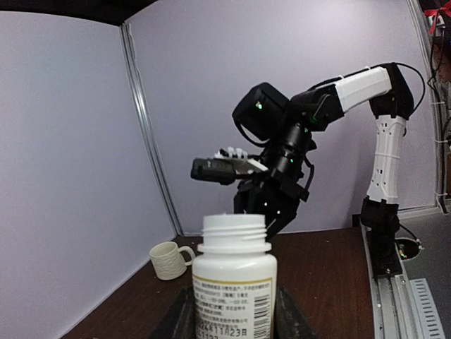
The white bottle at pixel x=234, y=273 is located 2.7 cm from the end effector's fingertips.
